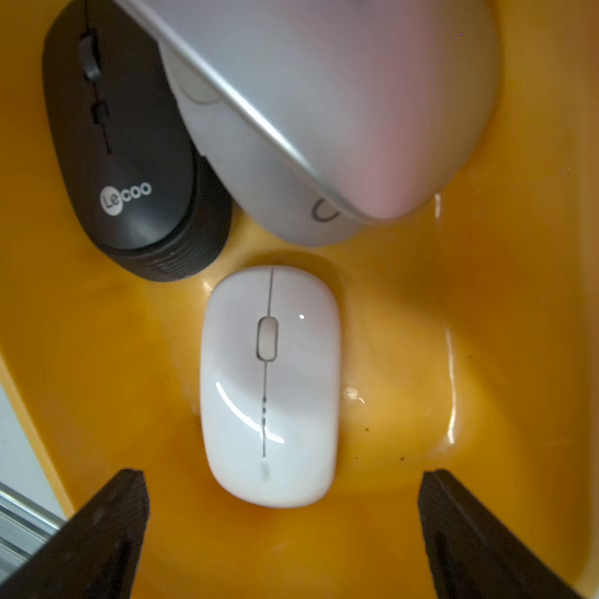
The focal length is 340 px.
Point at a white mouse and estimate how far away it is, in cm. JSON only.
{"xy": [270, 358], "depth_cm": 13.6}
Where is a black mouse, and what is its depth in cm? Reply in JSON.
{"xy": [150, 200], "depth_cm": 12.3}
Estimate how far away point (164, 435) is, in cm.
16.8
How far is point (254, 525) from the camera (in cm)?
16.1
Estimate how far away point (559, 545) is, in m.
0.106
